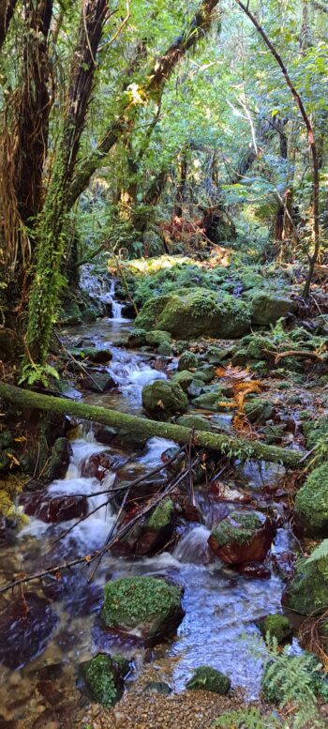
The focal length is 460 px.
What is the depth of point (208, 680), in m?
2.764
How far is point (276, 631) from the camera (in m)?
3.109
